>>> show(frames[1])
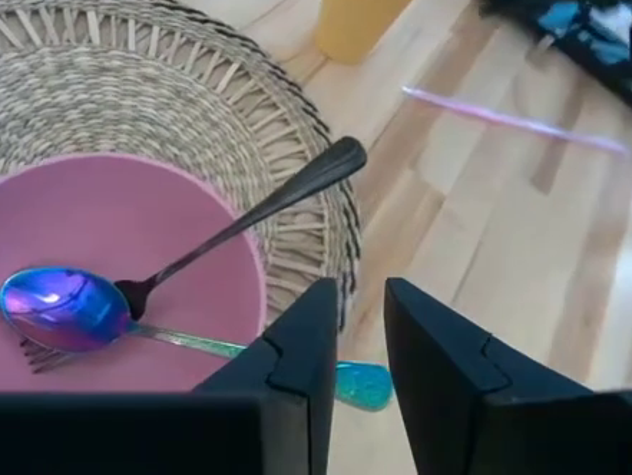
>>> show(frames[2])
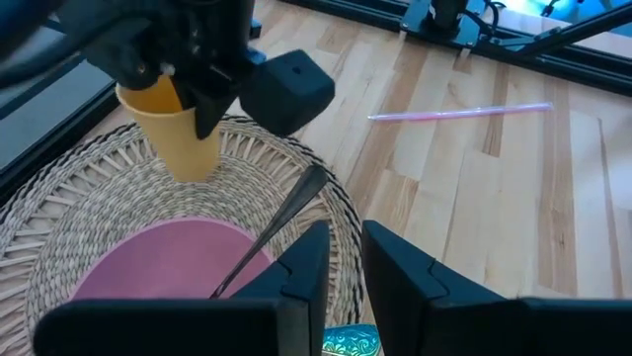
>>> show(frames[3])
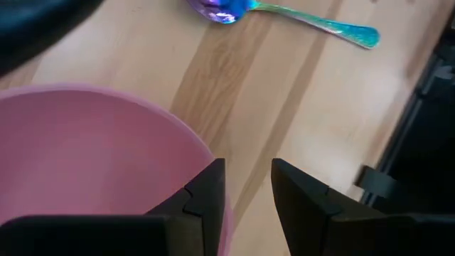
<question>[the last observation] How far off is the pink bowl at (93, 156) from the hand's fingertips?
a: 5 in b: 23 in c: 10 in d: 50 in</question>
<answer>a</answer>
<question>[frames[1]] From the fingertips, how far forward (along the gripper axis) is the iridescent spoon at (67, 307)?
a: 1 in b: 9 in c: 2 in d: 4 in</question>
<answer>d</answer>
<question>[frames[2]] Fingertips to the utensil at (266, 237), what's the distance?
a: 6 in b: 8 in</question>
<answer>a</answer>
